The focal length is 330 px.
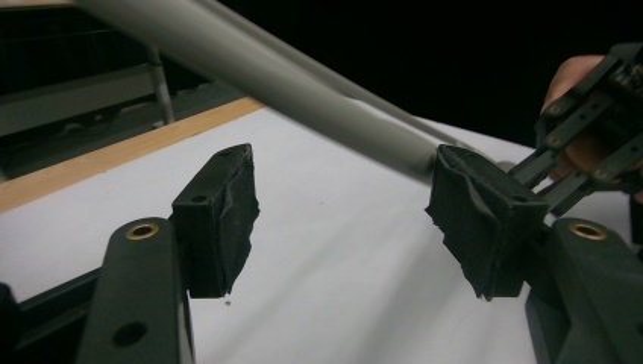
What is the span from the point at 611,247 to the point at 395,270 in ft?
0.744

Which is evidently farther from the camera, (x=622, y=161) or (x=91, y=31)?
(x=91, y=31)

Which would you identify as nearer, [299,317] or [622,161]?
[622,161]

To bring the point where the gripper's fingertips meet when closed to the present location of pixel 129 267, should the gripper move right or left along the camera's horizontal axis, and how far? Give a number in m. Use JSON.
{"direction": "left", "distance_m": 0.046}

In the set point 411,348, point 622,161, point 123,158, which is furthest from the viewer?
point 123,158

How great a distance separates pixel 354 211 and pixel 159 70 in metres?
1.654

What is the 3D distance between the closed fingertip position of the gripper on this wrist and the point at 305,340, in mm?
160

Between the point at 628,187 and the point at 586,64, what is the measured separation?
8.4 cm

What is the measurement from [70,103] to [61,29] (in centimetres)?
29.6

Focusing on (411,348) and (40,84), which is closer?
(411,348)

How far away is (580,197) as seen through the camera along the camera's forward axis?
0.185 m

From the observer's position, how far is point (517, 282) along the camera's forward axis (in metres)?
0.080

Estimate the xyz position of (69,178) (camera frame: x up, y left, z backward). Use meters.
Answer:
(0.005, 0.295, -0.381)

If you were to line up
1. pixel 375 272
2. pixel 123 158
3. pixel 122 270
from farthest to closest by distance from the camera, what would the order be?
1. pixel 123 158
2. pixel 375 272
3. pixel 122 270

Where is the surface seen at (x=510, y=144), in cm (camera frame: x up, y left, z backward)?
(5.4, -27.2, -47.2)

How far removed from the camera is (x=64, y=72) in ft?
4.595

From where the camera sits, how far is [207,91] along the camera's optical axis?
2314 millimetres

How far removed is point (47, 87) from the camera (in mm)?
1339

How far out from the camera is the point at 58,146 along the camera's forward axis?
5.388ft

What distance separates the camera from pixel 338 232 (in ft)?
1.044

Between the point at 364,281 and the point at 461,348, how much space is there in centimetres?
8.3

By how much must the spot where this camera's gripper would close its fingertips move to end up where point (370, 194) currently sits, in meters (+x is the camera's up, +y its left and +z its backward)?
(-0.012, -0.045, -0.260)

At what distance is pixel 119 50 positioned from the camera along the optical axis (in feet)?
5.169

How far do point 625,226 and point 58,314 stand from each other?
47.2 cm

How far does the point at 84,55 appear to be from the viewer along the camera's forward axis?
1.453 m

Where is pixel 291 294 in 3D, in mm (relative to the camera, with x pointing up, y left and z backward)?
(-88, 23, -258)

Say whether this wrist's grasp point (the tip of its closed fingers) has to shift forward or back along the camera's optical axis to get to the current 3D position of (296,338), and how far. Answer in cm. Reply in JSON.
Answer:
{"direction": "forward", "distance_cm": 11.7}
